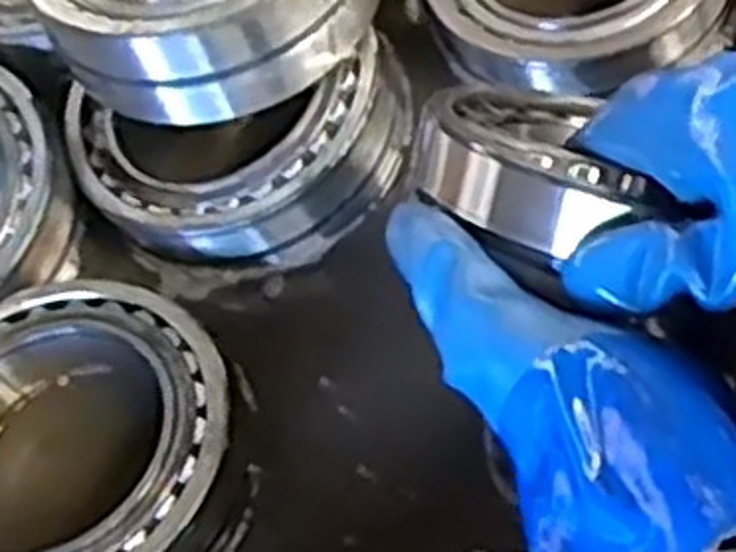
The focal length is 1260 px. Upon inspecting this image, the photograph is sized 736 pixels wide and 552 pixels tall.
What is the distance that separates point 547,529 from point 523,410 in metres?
0.042

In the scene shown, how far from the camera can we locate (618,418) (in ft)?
1.179

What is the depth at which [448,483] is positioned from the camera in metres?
0.570

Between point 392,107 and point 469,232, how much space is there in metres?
0.247

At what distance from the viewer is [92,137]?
665 mm

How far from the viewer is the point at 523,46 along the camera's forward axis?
62.1 centimetres

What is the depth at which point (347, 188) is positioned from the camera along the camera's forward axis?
644 mm

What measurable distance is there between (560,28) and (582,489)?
1.067 feet

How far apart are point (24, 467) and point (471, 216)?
0.938 feet

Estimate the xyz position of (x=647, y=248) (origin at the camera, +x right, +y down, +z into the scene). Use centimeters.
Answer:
(8.9, -0.9, 39.4)

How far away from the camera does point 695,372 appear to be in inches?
15.26

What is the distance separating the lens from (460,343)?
1.361ft

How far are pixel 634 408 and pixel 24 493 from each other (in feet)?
1.136

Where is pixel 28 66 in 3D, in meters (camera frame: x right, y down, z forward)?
(-0.175, -0.109, 0.702)

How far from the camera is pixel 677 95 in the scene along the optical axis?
15.73 inches

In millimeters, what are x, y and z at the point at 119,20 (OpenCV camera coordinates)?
(-108, -113, 590)

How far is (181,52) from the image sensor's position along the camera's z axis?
0.614m
